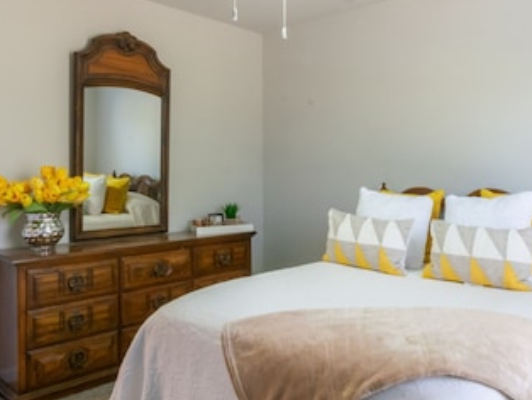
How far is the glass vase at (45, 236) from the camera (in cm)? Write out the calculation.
Edges: (21, 233), (64, 233)
Actual span ≈ 24.9 cm
Apparent span = 64 - 21 = 43 px
Focal length ≈ 480 px
Depth = focal length × actual span / apparent span = 480 × 24.9 / 43 = 278.0 cm
